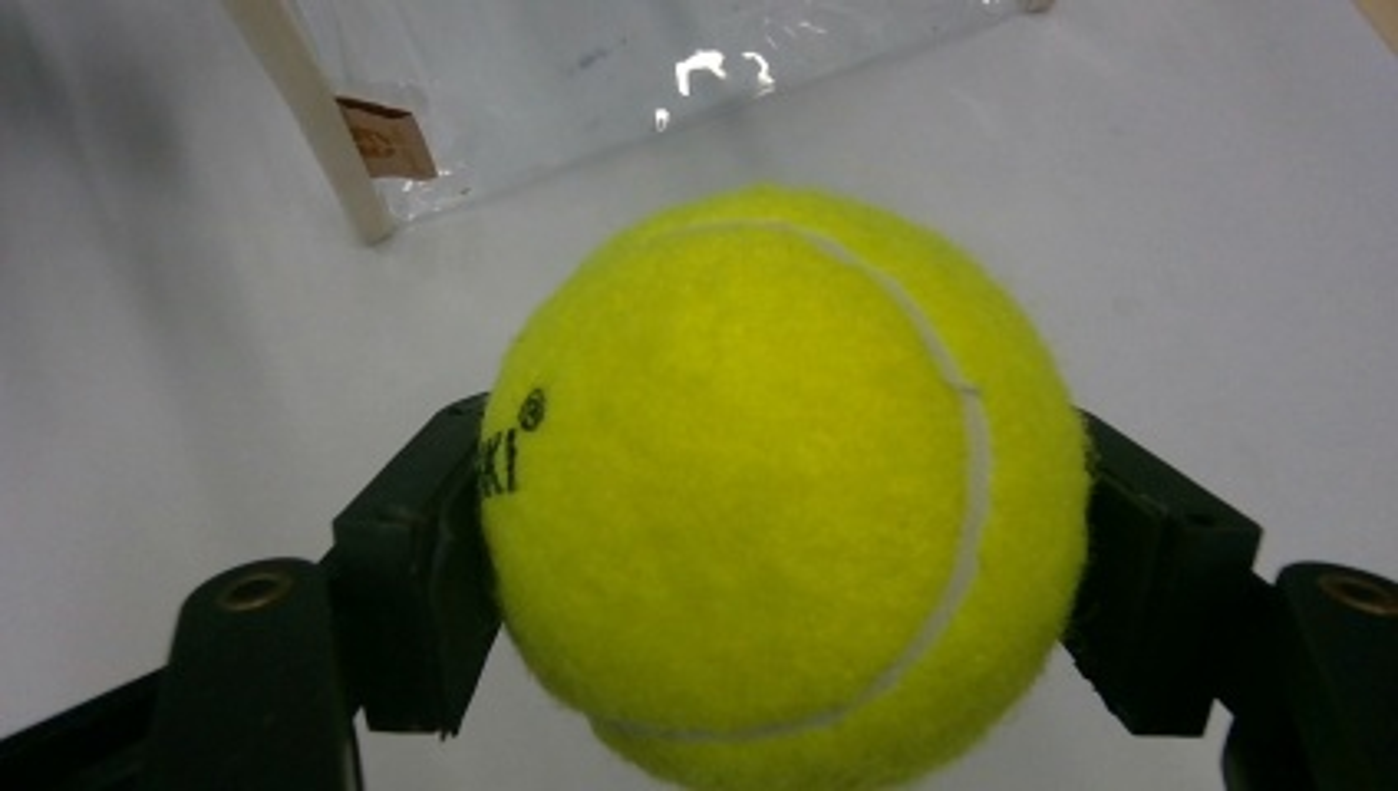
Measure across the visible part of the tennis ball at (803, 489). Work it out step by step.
Physical size ≈ 5.9 cm
Opposite edges: (483, 489), (1086, 489)
Size in pixels = 1086 - 483 = 603 px
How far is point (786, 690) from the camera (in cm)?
6.0
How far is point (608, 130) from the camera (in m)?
0.23
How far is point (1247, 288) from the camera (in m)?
0.23
